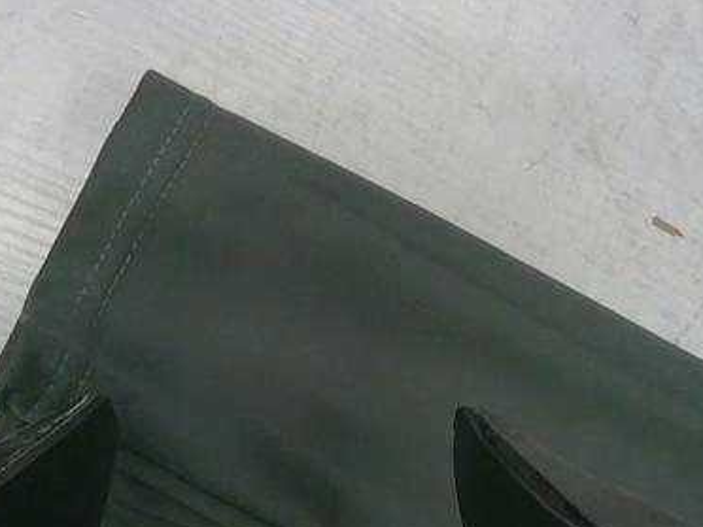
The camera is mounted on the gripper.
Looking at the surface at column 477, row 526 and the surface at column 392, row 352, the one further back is the surface at column 392, row 352.
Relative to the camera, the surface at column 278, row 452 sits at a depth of 21.0 centimeters.
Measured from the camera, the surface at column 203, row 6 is 22.3 centimeters away.
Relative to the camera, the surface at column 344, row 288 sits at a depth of 22.1 centimeters.
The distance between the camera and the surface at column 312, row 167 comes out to 22.1 centimeters.
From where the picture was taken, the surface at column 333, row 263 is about 22.1 centimeters away.
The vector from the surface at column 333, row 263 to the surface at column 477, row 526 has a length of 10.7 centimeters.
